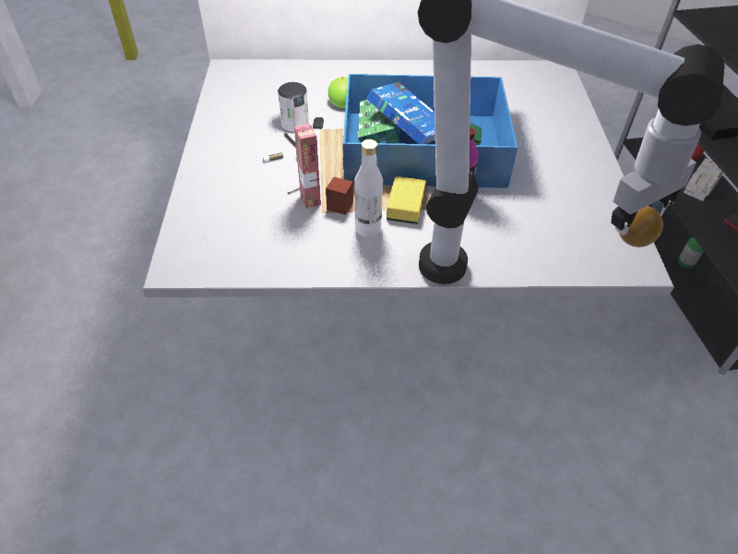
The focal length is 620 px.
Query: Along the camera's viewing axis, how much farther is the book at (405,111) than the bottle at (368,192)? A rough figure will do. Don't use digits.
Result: Twenty-one centimetres
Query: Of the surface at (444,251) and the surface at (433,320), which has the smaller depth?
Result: The surface at (444,251)
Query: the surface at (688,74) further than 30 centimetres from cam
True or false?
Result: True
